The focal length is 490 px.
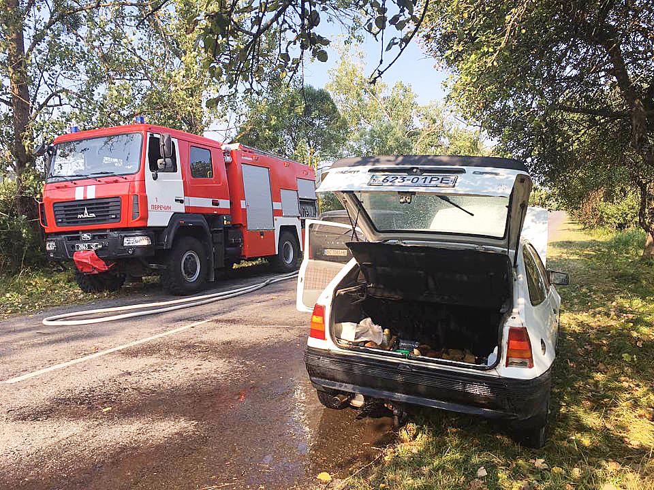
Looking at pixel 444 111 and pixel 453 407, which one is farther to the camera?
pixel 444 111

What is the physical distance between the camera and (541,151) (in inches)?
353

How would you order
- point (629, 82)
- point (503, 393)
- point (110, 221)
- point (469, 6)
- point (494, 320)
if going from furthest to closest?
point (110, 221) → point (629, 82) → point (469, 6) → point (494, 320) → point (503, 393)

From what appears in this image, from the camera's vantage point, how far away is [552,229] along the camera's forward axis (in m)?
31.3

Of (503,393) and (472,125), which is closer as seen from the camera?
(503,393)

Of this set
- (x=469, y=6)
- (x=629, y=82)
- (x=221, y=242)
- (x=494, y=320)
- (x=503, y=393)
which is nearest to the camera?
(x=503, y=393)

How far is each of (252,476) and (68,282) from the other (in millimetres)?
10244

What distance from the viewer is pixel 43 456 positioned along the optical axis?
11.2 ft

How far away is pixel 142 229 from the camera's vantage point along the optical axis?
8922 mm

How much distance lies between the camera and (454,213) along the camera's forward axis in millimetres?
4238

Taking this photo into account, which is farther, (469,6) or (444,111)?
(444,111)

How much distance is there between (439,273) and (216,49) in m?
2.31

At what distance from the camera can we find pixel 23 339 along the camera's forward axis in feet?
22.3

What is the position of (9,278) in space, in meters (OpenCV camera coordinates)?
(-7.22, 0.77, 11.24)

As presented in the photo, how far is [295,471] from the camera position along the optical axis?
319cm

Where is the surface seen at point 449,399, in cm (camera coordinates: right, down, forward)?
(81, 103, 327)

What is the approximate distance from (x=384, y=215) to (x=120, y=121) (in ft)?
35.4

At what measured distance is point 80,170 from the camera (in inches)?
366

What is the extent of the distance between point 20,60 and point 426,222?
1215 cm

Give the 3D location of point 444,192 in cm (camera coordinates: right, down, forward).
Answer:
(81, -36, 339)

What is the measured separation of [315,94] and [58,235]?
22.6m

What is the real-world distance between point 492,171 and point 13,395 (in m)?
4.60

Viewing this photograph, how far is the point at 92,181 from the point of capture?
9.05 m
